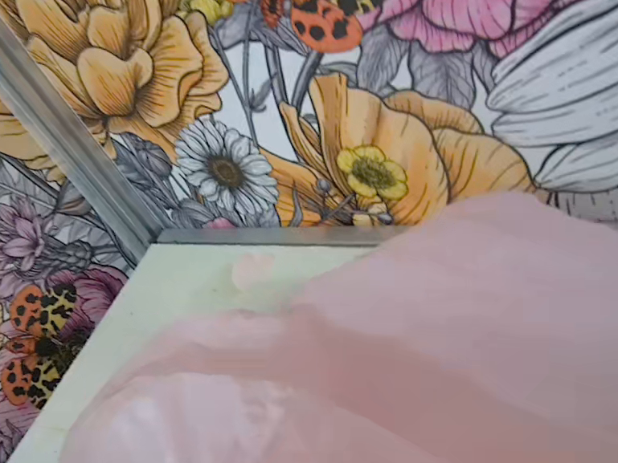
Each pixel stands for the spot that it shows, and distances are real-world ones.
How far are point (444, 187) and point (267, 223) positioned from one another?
21.4 centimetres

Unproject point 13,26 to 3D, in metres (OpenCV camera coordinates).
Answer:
(-0.310, -0.196, 0.568)

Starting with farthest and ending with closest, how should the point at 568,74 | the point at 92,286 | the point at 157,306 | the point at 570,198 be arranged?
the point at 92,286 → the point at 157,306 → the point at 570,198 → the point at 568,74

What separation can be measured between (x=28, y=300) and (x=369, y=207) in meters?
0.41

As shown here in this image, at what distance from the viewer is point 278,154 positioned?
1.746 ft

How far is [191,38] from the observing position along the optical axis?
47.8 centimetres

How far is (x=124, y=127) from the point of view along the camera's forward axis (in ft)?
2.00

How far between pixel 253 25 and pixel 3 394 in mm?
465

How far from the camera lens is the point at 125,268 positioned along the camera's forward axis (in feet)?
2.36

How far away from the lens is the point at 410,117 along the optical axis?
44.2 centimetres

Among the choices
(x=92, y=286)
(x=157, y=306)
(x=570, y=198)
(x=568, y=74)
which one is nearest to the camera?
(x=568, y=74)

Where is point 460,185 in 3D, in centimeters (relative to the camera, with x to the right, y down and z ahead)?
(11.4, -2.8, 46.7)

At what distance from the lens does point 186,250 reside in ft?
2.06

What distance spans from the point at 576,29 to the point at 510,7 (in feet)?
0.12

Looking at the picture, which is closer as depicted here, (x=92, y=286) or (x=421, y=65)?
(x=421, y=65)

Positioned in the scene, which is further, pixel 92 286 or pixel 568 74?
pixel 92 286

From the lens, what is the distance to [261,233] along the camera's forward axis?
0.61 meters

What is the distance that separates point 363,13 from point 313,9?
3.7cm

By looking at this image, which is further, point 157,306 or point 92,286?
point 92,286

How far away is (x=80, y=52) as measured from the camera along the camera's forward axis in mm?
551

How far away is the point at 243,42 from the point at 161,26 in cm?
8.2

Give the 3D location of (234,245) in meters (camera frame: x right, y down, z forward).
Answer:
(-0.086, 0.019, 0.596)

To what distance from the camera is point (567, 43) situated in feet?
1.19
